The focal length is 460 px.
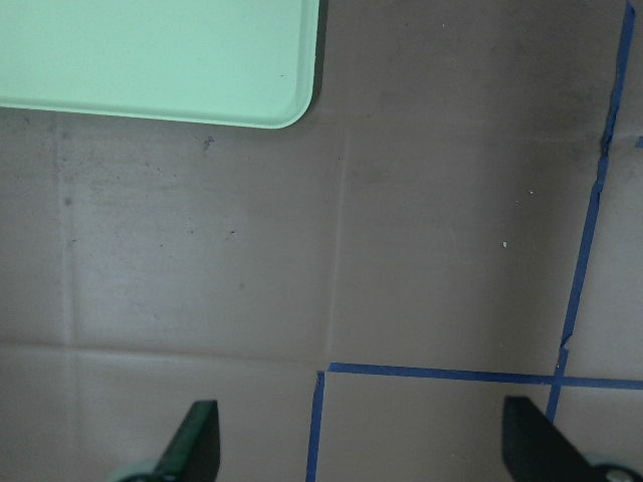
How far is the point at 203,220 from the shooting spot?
1.395 ft

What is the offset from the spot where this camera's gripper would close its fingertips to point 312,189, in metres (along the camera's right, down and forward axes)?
(-0.024, -0.104, 0.261)

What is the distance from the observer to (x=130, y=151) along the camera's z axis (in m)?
0.410

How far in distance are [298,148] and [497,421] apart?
342mm

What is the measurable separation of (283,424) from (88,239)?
0.262 metres

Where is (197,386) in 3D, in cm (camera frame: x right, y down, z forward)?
(-13.0, 14.8, 46.3)

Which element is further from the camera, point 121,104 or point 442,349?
point 442,349

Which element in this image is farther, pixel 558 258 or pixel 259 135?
pixel 558 258

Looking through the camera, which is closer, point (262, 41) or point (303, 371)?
point (262, 41)

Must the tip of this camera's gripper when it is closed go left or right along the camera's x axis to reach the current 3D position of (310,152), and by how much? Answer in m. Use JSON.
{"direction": "left", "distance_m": 0.026}

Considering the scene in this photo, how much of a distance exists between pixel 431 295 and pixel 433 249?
0.046m

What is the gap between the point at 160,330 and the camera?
1.472ft

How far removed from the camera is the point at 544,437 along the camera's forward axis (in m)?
0.119

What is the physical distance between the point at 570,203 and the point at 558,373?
0.173 meters

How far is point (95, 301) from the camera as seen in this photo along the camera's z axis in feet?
1.447

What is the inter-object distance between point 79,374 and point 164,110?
0.272 m

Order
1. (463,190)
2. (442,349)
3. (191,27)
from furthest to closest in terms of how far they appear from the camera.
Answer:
(442,349) → (463,190) → (191,27)

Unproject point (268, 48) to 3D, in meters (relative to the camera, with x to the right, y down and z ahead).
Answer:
(-0.050, -0.160, 0.392)

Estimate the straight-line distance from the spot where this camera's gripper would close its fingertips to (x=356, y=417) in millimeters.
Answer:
337

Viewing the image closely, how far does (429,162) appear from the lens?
41.7 centimetres

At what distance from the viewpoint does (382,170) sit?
41.8 cm

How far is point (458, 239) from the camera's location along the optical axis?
434mm

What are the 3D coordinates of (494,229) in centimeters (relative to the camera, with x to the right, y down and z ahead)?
(15.5, -0.8, 43.2)

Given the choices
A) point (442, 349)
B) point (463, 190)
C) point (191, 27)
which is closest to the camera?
point (191, 27)

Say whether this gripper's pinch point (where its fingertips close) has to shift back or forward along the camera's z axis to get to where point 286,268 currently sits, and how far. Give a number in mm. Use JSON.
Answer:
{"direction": "forward", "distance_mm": 277}

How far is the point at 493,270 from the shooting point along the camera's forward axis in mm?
441

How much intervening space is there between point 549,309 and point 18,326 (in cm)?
51.4
